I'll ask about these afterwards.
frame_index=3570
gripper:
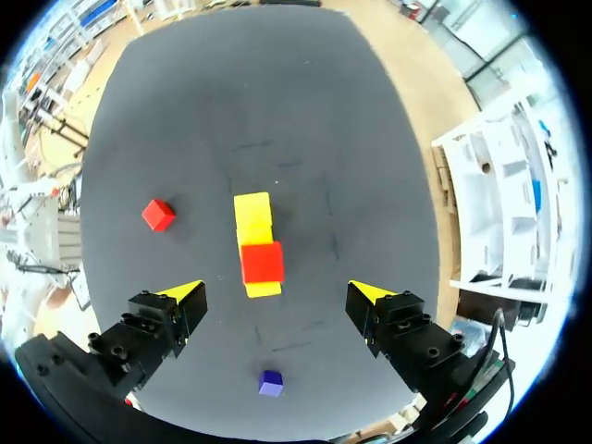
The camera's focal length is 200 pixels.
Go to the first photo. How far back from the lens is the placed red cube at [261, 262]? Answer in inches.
Roughly 6.3 inches.
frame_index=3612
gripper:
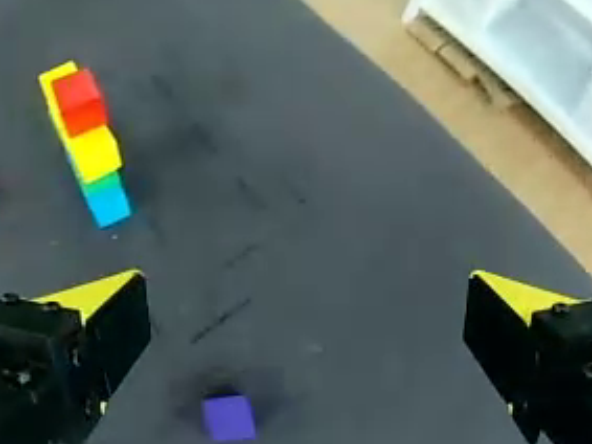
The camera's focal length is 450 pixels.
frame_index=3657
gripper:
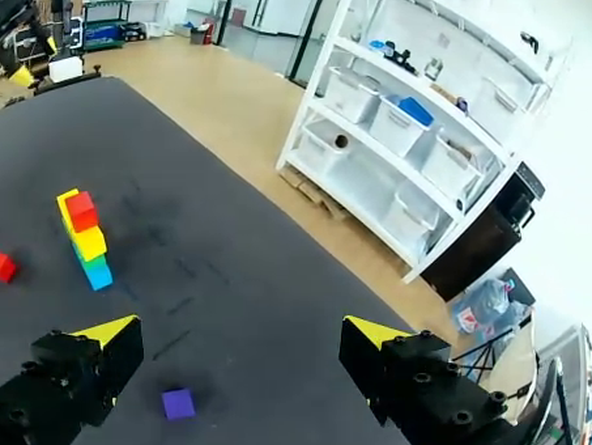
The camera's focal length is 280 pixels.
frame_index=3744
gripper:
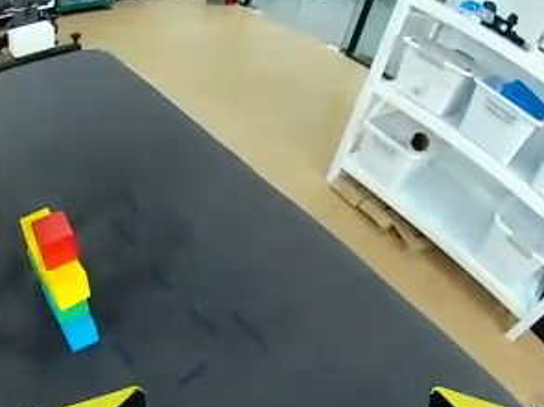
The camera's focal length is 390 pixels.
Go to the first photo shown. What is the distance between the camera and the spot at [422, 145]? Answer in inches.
Roughly 44.7 inches.
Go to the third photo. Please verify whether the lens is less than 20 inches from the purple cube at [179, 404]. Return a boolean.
True
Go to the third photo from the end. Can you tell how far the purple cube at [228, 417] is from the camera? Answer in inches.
Roughly 10.7 inches.
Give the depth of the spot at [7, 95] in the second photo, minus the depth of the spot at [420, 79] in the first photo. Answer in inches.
-32.8 inches.
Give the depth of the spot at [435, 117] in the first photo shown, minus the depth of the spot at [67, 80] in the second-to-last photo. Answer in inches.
-11.0 inches.
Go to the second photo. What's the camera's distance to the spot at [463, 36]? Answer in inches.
Roughly 57.6 inches.
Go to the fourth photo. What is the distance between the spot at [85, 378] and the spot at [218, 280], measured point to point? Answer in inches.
Roughly 6.9 inches.
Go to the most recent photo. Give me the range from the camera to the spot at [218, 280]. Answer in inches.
Roughly 16.3 inches.
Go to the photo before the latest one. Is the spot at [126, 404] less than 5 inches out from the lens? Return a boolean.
False
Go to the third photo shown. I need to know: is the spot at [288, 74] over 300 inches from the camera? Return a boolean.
False
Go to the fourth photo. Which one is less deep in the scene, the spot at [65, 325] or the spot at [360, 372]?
The spot at [65, 325].
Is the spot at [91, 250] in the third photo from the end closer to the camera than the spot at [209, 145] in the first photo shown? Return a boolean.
False
